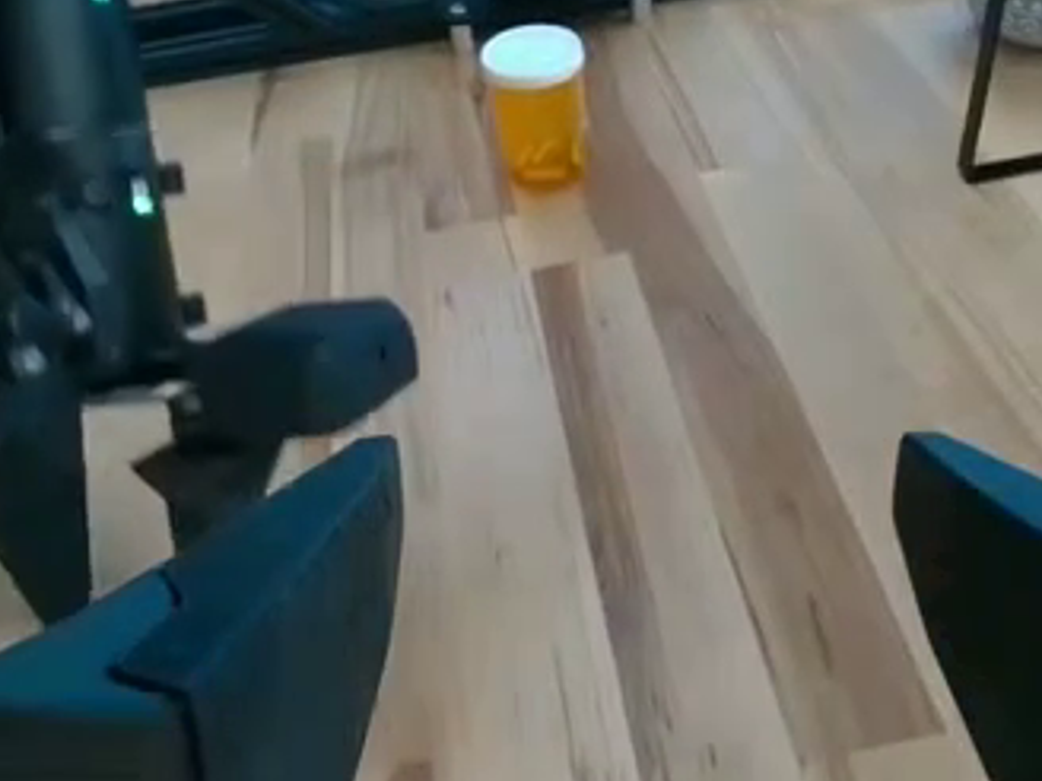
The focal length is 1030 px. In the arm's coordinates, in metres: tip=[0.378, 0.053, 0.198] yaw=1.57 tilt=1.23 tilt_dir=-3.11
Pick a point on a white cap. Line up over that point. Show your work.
White cap: pixel (535, 49)
Spot straight below the gripper: below the image
Offset right in the image ~ -0.037 m
Offset up in the image ~ 0.354 m
Image right, in the arm's axes = (cos(yaw), sin(yaw)) = (cos(1.57), sin(1.57)) = (0.001, 1.000)
Image up, in the arm's axes = (-sin(yaw), cos(yaw)) = (-1.000, 0.001)
Move = offset right * image right + offset up * image up = -0.037 * (0.001, 1.000) + 0.354 * (-1.000, 0.001) = (-0.354, -0.037) m
Target = tip + move = (0.378, 0.053) + (-0.354, -0.037) = (0.024, 0.016) m
Distance to move = sqrt((-0.354)**2 + (-0.037)**2) = 0.356 m
Lined up before moving (within 0.02 m)? 0.356 >= 0.02, so no
